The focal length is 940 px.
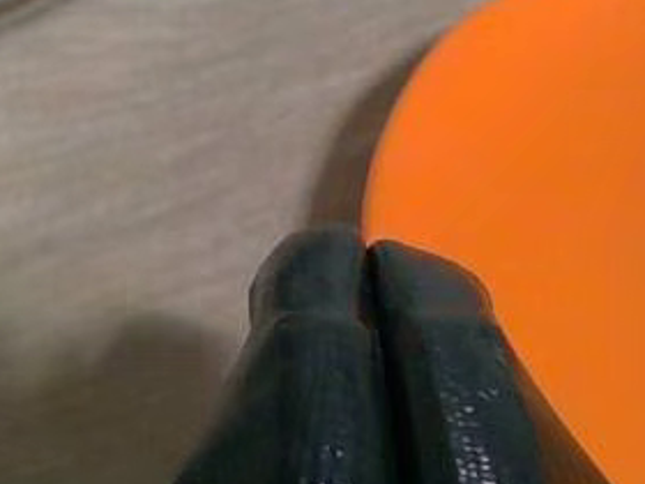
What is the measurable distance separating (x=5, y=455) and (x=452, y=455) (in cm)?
11.8

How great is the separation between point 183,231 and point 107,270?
16mm

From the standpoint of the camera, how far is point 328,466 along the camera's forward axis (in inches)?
2.43

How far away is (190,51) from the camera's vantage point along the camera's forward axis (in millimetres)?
210

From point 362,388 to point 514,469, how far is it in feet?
0.039

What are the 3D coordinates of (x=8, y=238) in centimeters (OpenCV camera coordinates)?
(-6.3, 0.0, 18.8)

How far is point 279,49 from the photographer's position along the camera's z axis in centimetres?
20.8

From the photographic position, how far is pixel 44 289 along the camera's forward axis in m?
0.179

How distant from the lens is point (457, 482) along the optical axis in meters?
0.063

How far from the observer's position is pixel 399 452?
6.7 centimetres

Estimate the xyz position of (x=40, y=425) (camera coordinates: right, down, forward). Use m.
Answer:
(-0.049, 0.032, 0.164)

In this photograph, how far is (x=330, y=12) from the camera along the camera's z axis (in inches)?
8.42

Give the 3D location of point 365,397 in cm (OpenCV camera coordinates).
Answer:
(0.3, 1.1, 6.9)

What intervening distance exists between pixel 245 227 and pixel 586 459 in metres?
0.115

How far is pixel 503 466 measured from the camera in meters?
0.064

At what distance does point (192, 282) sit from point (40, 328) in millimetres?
30

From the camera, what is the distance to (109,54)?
0.213 meters
